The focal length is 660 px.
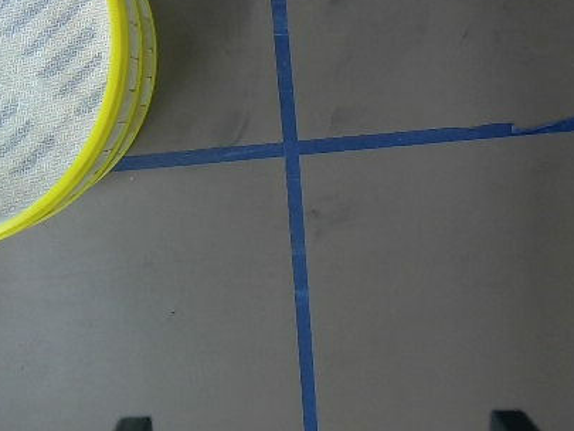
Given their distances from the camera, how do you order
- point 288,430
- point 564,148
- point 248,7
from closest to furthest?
point 248,7 < point 564,148 < point 288,430

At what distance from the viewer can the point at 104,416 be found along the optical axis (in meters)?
0.478

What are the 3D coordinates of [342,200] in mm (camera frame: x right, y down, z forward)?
(38, -10, 455)

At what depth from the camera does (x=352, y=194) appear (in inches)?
17.91

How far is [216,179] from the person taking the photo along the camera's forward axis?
1.470ft

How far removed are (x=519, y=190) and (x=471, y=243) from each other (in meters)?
0.049

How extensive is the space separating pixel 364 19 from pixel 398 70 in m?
0.041

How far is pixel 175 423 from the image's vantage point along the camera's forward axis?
482 mm

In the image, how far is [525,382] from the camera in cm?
48.8

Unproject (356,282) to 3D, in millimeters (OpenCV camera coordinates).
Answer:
(49, 48, 468)

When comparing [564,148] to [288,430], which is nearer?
[564,148]

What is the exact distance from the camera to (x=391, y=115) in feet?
1.461

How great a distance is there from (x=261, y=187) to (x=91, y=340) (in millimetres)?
163

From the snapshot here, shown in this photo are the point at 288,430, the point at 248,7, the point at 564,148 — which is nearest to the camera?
the point at 248,7

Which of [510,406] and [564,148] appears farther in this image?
[510,406]

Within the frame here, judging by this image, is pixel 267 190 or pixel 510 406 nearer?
pixel 267 190

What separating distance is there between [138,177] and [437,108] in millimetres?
209

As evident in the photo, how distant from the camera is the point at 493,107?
0.448 m

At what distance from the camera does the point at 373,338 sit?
1.562 ft

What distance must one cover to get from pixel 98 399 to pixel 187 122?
21.0 cm

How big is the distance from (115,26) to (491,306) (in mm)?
323

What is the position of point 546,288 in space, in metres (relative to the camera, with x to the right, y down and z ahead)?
(0.186, 0.052, 0.475)

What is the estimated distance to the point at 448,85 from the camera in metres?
0.443
